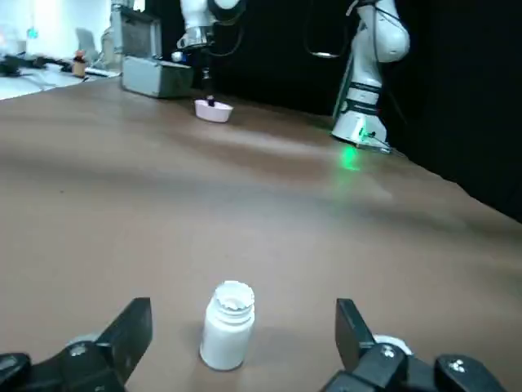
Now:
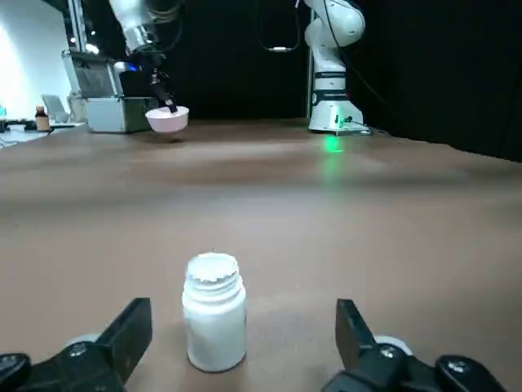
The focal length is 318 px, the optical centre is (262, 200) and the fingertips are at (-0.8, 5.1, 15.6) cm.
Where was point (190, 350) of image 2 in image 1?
[202, 349]
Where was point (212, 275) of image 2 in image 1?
[234, 303]
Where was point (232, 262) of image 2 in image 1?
[250, 294]
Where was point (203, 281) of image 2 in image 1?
[226, 307]
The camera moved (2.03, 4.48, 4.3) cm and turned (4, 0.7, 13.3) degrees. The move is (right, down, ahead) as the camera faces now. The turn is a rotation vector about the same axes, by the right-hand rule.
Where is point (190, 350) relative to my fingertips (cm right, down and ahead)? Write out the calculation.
Same point in image 1: (202, 349)
Lens distortion: small
With the camera's turn undone = (202, 349) rotated by (-4, -0.7, -13.3) degrees = (236, 388)
Shift in x = 236 - 190 = 46 px
Pixels from centre = 236 - 262 = -26 px
Depth = (focal length * move right - pixels from centre * move ahead) / shift = (318 * 2.03 - (-26) * 4.3) / 46 = (645.54 - (-111.8)) / 46 = 757.34 / 46 = 16.5 cm
Right of the camera = (x - centre x) * depth / focal length = (190 - 262) * 16.5 / 318 = -3.7 cm
Down from the camera = (y - centre y) * depth / focal length = (350 - 200) * 16.5 / 318 = 7.8 cm
Offset = (right, down, depth) - fingertips = (-3.7, 7.8, 16.5) - (-0.8, 5.1, 15.6) = (-2.9, 2.7, 0.9) cm
Is that point where the fingertips would close? no
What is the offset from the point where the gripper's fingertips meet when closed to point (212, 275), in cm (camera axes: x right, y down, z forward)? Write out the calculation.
Same point in image 1: (234, 303)
Lens distortion: small
With the camera's turn undone = (234, 303) rotated by (-4, -0.7, -13.3) degrees = (257, 332)
Shift in y = 332 - 275 = 57 px
Pixels from centre = 332 - 200 = 132 px
Depth = (focal length * move down - pixels from centre * move ahead) / shift = (318 * 4.48 - 132 * 4.3) / 57 = (1424.64 - 567.6) / 57 = 857.04 / 57 = 15.0 cm
Right of the camera = (x - centre x) * depth / focal length = (212 - 262) * 15.0 / 318 = -2.4 cm
Down from the camera = (y - centre y) * depth / focal length = (275 - 200) * 15.0 / 318 = 3.5 cm
Offset = (right, down, depth) - fingertips = (-2.4, 3.5, 15.0) - (-0.8, 5.1, 15.6) = (-1.6, -1.6, -0.6) cm
Is that point where the fingertips would close? maybe
